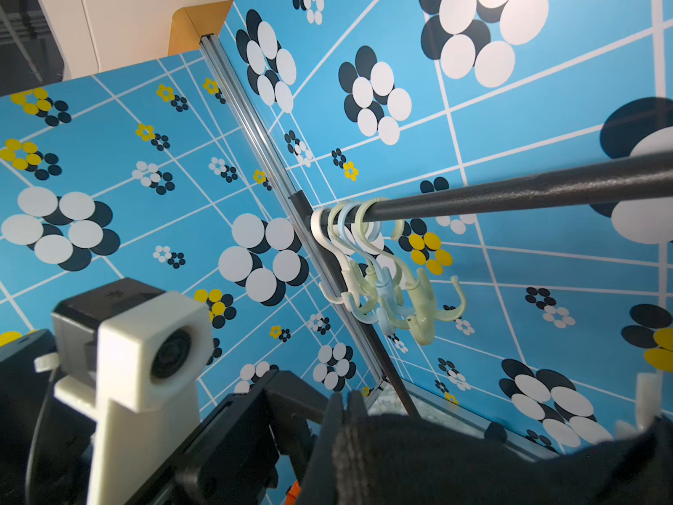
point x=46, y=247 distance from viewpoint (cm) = 49.0
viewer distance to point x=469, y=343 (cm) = 55.1
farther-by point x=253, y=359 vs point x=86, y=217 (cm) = 18.1
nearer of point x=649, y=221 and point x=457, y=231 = point x=649, y=221
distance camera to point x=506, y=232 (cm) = 39.1
